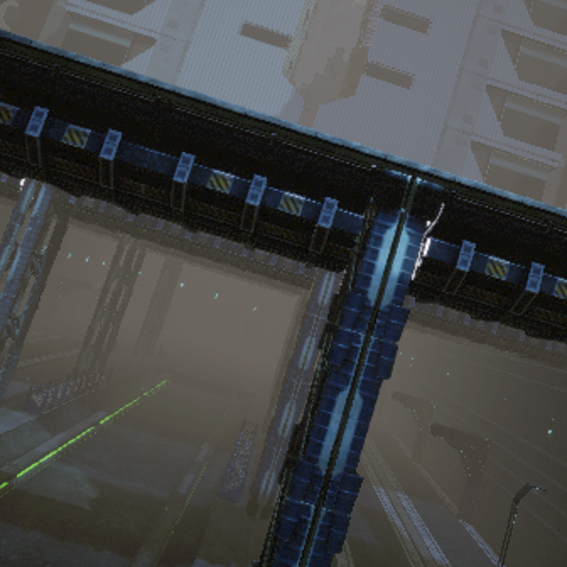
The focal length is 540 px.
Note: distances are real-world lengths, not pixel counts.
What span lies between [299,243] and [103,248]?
2653 inches

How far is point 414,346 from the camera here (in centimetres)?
5651

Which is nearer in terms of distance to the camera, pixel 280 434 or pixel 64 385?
pixel 280 434

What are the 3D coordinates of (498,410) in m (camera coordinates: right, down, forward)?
(13.35, 7.73, 32.91)

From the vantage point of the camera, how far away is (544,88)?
165 ft

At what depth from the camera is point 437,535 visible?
28658 millimetres

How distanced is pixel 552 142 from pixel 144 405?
4433 centimetres

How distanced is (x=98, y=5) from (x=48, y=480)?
43.9 metres

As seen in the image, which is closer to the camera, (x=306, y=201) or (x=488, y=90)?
(x=306, y=201)

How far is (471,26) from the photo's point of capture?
1986 inches

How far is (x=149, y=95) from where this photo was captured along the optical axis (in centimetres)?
1007

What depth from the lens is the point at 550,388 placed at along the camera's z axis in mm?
27055

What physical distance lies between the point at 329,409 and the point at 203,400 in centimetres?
4152

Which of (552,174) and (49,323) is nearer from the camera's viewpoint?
(552,174)

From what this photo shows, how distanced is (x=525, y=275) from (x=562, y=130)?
52.5m

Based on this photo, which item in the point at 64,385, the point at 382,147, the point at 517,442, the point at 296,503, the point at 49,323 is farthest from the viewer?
the point at 49,323

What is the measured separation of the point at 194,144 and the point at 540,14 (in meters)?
55.8

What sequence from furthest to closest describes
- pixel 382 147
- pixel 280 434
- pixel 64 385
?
pixel 382 147 > pixel 64 385 > pixel 280 434

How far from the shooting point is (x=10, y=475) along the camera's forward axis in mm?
22929

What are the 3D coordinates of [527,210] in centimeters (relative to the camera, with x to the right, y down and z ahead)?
(455, -138, 959)

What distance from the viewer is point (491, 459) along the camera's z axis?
31684 mm

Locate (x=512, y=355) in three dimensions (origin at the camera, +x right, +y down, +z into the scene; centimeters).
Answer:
(1421, 433, 3266)

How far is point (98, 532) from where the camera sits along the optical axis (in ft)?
71.8
